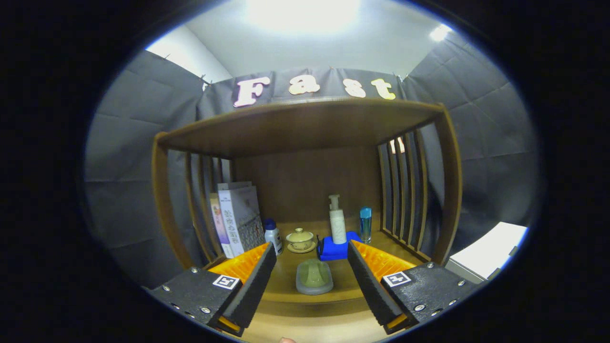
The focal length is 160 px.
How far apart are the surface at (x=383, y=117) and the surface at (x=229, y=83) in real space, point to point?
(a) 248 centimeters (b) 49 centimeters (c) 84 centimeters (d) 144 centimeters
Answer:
d
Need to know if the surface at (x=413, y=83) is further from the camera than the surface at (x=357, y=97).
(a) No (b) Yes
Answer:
b
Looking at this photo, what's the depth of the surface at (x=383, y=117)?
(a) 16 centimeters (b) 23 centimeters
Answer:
b
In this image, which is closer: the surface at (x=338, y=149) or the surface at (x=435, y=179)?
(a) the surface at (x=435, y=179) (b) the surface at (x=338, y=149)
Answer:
b
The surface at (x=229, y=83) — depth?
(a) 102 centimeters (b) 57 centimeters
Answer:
a
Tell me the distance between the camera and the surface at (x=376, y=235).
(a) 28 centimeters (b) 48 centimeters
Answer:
b
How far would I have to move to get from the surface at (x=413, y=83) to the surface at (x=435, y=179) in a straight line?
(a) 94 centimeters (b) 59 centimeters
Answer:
a
